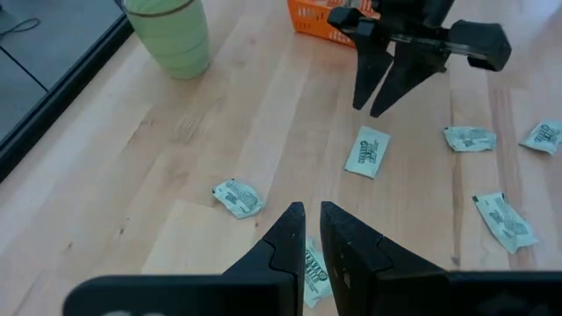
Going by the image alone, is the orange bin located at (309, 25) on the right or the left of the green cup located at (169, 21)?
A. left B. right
B. right
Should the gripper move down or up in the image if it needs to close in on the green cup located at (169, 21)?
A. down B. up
B. up
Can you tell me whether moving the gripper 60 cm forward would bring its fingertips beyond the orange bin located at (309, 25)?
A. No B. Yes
B. Yes
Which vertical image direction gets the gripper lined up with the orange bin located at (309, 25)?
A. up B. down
A. up
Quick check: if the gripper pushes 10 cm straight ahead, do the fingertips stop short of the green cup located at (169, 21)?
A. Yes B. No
A. Yes
